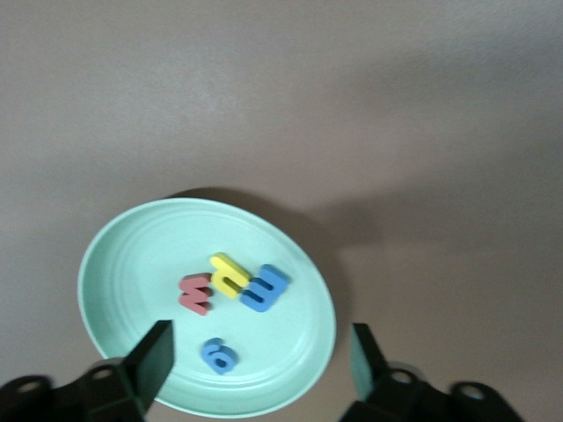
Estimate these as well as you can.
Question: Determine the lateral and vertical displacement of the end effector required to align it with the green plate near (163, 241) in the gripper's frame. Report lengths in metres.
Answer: left 0.084, up 0.033

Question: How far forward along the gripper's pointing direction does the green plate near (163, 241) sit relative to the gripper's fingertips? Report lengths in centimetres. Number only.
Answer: 10.3

